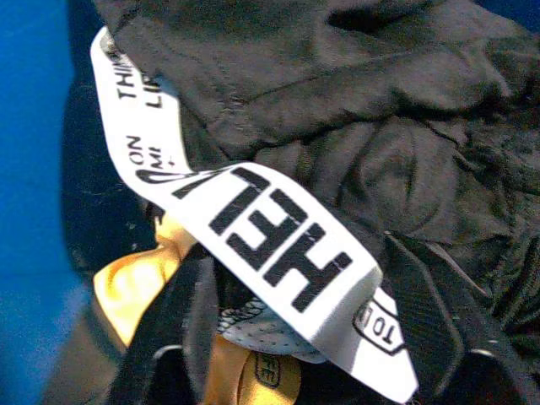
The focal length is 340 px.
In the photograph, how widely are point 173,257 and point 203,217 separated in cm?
4.4

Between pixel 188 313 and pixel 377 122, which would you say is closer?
pixel 188 313

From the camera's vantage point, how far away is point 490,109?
5.78 inches

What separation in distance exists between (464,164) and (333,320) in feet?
0.30

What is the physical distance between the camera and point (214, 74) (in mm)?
126

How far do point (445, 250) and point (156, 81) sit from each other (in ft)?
0.42

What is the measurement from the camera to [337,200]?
0.12m

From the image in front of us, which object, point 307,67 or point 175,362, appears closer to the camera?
point 175,362

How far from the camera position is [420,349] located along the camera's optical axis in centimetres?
8.0

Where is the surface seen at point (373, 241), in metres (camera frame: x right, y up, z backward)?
(0.030, -0.013, -0.102)

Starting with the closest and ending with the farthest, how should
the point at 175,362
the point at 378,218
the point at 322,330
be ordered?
the point at 175,362 → the point at 322,330 → the point at 378,218

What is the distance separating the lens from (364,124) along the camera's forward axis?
128 mm

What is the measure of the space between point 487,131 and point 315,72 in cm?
7.9

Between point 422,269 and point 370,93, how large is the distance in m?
0.07

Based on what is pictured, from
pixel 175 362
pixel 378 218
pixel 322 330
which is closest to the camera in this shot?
pixel 175 362

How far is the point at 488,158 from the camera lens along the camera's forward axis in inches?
5.47

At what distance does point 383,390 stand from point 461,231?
0.228 ft

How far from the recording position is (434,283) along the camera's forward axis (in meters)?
0.08

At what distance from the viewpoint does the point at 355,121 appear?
0.13 metres

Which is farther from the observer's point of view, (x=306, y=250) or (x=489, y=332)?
(x=306, y=250)

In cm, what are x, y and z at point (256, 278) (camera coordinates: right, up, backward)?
(-0.4, -2.0, -8.7)

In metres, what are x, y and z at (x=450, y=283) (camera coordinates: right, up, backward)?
(0.042, -0.020, -0.081)

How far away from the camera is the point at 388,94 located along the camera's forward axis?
0.12 meters
